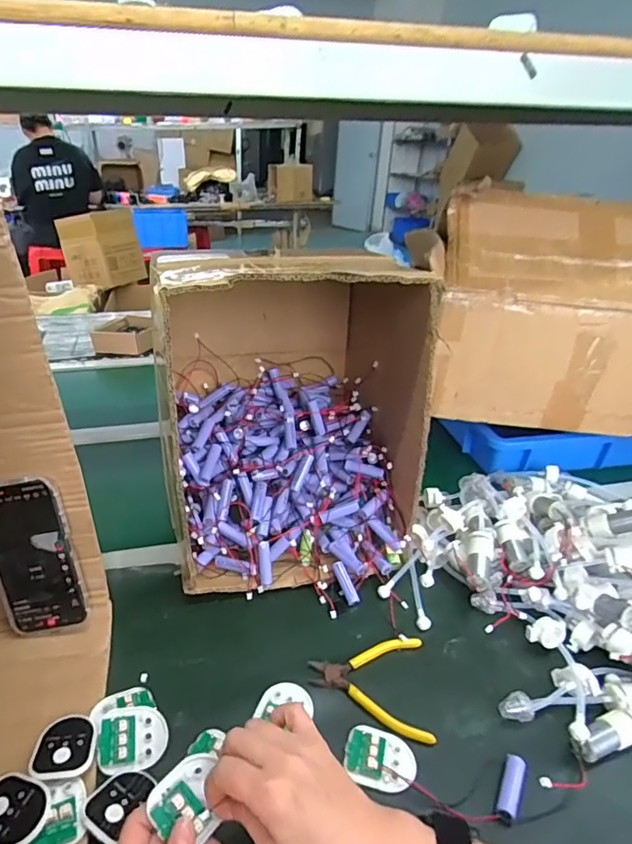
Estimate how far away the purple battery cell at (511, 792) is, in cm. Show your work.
Edges: (518, 755), (504, 821)
Real span parallel to the image plane: about 5.4 cm
Apparent span = sqrt((518 - 504)^2 + (821 - 755)^2) = 67 px
Focal length: about 520 px
Distance from the camera = focal length * real span / apparent span = 520 * 5.4 / 67 = 41.9 cm
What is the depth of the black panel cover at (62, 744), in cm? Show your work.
Edges: (62, 717), (62, 780)
Real span parallel to the image plane: about 5.3 cm
Apparent span = 780 - 717 = 63 px
Distance from the camera = focal length * real span / apparent span = 520 * 5.3 / 63 = 43.7 cm
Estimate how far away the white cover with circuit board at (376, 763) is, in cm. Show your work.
Edges: (343, 761), (416, 761)
Real span parallel to the image plane: about 6.2 cm
Apparent span = 416 - 343 = 73 px
Distance from the camera = focal length * real span / apparent span = 520 * 6.2 / 73 = 44.2 cm
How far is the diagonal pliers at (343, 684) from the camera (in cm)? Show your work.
Edges: (309, 661), (436, 743)
Real span parallel to the image plane: about 14.7 cm
Apparent span = sqrt((436 - 309)^2 + (743 - 661)^2) = 151 px
Distance from the camera = focal length * real span / apparent span = 520 * 14.7 / 151 = 50.6 cm
